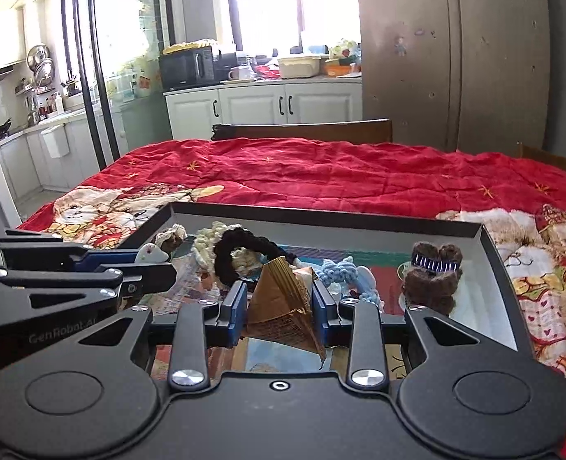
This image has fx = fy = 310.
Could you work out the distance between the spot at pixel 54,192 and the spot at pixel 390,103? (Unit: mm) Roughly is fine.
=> 3283
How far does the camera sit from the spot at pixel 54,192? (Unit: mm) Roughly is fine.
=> 2627
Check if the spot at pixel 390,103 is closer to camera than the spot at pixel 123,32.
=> yep
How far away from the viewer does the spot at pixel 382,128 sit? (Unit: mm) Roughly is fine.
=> 644
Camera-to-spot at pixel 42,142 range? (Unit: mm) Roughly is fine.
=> 2340
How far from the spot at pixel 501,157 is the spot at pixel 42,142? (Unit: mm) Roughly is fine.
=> 3522
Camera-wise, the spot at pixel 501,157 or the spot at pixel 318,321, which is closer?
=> spot at pixel 318,321
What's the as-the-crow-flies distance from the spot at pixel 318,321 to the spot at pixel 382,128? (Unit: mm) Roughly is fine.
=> 634
